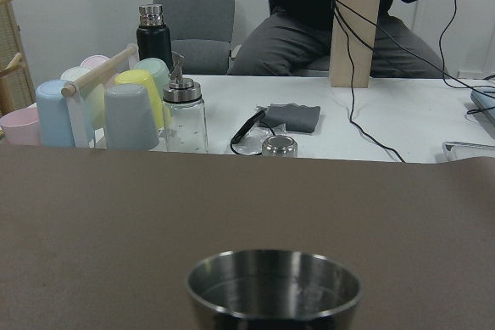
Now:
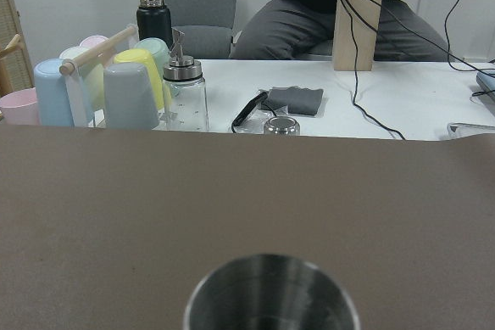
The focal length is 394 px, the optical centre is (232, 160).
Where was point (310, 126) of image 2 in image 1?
[308, 145]
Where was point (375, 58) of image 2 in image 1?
[371, 75]
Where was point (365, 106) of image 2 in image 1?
[362, 123]
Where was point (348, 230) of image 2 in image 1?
[345, 255]
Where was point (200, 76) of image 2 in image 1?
[199, 98]
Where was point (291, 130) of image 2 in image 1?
[289, 149]
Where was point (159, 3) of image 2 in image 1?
[159, 23]
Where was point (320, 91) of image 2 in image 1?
[318, 108]
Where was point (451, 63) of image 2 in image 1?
[446, 80]
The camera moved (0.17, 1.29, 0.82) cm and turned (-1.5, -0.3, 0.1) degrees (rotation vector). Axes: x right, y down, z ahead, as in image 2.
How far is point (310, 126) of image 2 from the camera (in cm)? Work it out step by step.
Match in image 1: (308, 145)
Lens distortion: small
Corrected for the turn = (308, 145) rotated by (1.5, 0.3, -0.1) degrees = (310, 135)
Shift in y = 135 - 126 = 9 px, too small to triangulate
Estimated depth ~ 73.3 cm
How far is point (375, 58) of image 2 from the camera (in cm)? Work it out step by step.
Match in image 1: (371, 75)
Lens distortion: small
Corrected for the turn = (371, 75) rotated by (1.5, 0.3, -0.1) degrees = (374, 64)
Shift in y = 64 - 58 = 6 px, too small to triangulate
Estimated depth ~ 117.6 cm
